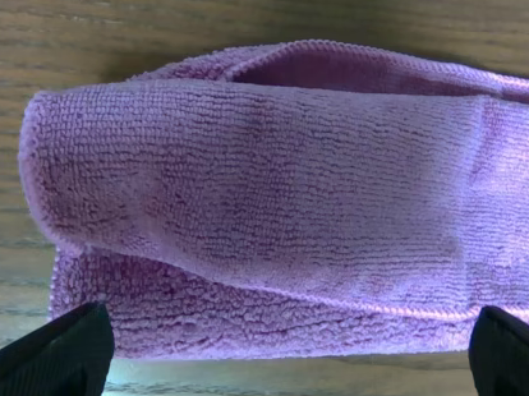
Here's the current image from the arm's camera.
### Does the gripper overshoot the lilac cloth at (303,194) with its fingertips when it advances 100 millimetres in its pointing direction?
A) No
B) Yes
B) Yes

### So the gripper's too close to the lilac cloth at (303,194) — which way should it move in the image, up or down?
A) up
B) down
B) down

